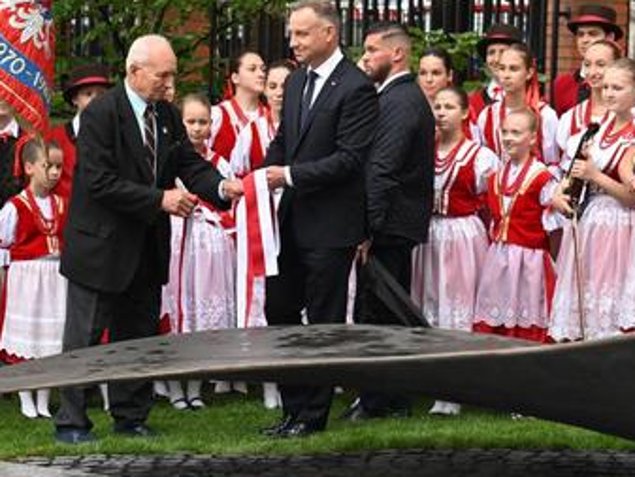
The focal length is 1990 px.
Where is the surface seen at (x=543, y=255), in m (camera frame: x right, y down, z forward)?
(1.17, 0.09, 10.33)

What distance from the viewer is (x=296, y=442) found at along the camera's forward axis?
888 cm

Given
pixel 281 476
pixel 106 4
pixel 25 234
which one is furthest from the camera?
pixel 106 4

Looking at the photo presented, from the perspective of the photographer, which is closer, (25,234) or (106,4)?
(25,234)

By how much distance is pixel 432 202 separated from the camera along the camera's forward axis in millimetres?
10020

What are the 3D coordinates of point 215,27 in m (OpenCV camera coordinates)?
(-0.64, -1.32, 12.47)

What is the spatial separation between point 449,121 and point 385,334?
320cm

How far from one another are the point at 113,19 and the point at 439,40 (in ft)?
7.88

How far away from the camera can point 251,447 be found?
872cm

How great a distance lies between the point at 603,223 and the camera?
10193 millimetres

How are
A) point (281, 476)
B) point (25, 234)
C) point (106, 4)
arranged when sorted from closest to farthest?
point (281, 476) → point (25, 234) → point (106, 4)

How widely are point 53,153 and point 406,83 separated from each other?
1842 mm

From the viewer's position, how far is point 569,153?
1050 cm

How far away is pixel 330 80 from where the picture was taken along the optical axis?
9.41 m

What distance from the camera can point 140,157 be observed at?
29.9ft

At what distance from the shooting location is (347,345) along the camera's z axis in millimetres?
7187

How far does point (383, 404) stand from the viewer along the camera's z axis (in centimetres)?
988

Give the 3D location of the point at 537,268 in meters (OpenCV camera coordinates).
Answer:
(1.14, 0.16, 10.33)

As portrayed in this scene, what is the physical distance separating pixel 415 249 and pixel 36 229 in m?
1.97

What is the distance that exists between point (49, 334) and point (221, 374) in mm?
3382

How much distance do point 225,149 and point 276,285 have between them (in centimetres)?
186

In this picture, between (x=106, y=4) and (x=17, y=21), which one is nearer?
(x=17, y=21)
